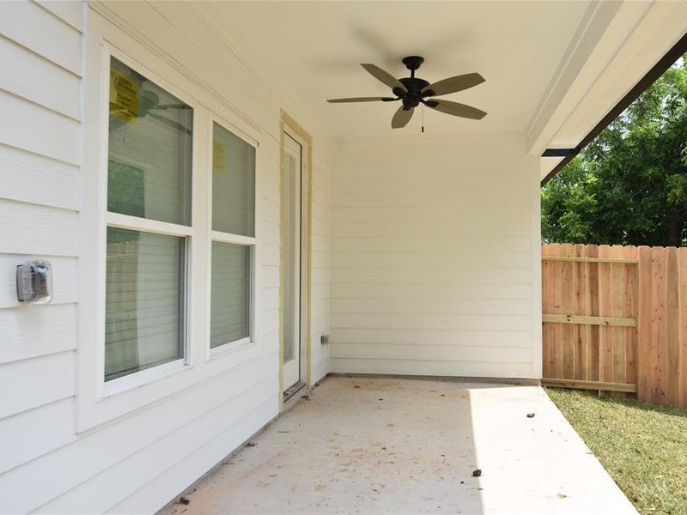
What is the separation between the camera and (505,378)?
5187mm

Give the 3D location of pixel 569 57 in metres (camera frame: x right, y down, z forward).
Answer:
(1.56, -1.38, 3.27)

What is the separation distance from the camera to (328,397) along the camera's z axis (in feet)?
15.0

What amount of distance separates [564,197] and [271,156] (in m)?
13.3

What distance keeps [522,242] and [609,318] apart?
1252 mm

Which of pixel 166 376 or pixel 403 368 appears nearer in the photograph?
pixel 166 376

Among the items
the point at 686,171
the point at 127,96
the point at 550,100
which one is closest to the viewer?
the point at 127,96

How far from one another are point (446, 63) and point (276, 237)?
1.85m

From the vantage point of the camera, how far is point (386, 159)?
18.1ft

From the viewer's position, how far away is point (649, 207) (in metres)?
12.2

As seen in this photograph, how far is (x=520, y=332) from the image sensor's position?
17.0 ft

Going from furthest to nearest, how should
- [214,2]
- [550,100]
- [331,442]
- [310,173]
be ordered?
[310,173]
[550,100]
[331,442]
[214,2]

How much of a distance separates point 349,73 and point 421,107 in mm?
998

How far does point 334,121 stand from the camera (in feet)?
16.4

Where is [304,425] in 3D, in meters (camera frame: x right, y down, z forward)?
(-0.30, 1.30, 3.73)

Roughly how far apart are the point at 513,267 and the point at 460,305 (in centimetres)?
71

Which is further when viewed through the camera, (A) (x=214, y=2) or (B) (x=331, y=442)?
(B) (x=331, y=442)

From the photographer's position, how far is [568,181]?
607 inches

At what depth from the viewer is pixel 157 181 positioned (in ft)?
7.67

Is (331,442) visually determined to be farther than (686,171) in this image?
No

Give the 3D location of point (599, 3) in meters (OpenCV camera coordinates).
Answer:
(1.36, -1.35, 2.52)

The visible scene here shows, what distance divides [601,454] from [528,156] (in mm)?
3112

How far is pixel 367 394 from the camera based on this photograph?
186 inches
